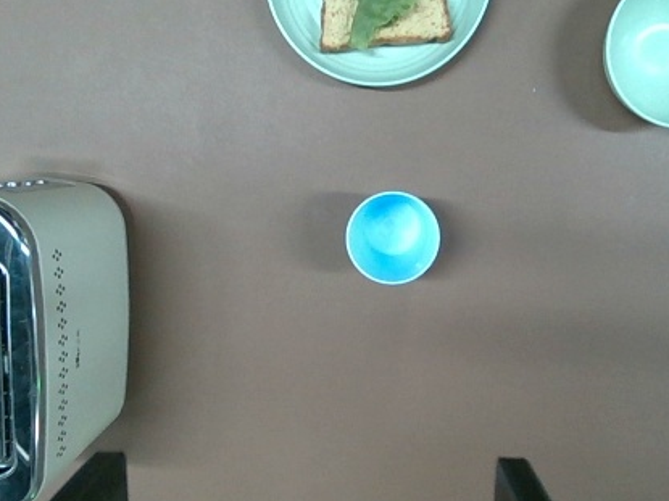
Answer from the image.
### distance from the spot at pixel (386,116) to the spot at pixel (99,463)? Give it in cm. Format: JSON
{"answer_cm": 48.0}

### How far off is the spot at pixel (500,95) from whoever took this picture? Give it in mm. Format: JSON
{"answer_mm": 566}

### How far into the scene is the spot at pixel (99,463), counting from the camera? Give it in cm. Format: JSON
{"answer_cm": 14.2}

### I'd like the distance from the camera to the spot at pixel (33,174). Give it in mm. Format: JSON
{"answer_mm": 613}

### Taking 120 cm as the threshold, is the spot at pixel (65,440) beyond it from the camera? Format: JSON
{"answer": false}

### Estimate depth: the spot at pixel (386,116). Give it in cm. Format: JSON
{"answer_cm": 57.8}

